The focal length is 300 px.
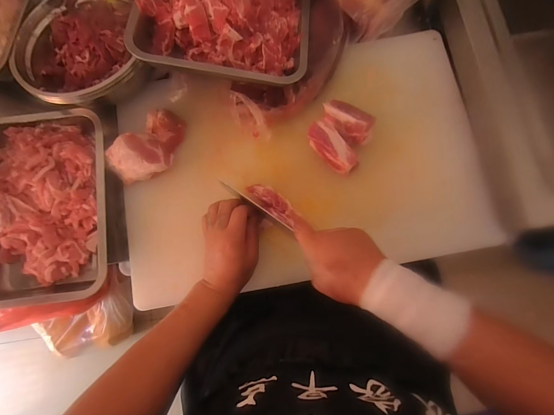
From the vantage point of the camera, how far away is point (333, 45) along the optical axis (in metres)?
0.487

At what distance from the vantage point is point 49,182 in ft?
1.590

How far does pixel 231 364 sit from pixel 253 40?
17.82 inches

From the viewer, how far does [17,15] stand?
1.625ft

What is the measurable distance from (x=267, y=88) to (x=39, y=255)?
0.453 m

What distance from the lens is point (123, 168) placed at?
0.478m

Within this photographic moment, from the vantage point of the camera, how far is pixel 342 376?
0.950 ft

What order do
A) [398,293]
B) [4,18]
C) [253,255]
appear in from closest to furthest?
[398,293]
[253,255]
[4,18]

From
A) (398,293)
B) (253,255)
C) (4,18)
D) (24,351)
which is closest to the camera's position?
(398,293)

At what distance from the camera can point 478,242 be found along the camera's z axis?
458 mm

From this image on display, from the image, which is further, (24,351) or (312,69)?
(24,351)

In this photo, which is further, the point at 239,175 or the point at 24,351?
the point at 24,351

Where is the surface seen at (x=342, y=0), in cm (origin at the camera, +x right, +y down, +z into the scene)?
(11.9, -37.9, 54.3)

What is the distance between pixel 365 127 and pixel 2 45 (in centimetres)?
61.3

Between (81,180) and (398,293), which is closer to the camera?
(398,293)

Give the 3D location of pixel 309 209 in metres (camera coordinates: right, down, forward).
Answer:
(0.055, 0.004, 0.497)

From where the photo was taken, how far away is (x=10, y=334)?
1304 millimetres

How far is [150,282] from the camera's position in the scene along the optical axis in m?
0.483

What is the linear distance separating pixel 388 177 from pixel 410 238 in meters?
0.106

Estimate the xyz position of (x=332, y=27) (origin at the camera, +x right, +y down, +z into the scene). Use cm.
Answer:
(9.1, -29.6, 48.6)

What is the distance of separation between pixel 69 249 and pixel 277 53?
0.456 meters

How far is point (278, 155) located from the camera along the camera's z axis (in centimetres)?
50.2

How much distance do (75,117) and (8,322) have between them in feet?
2.618
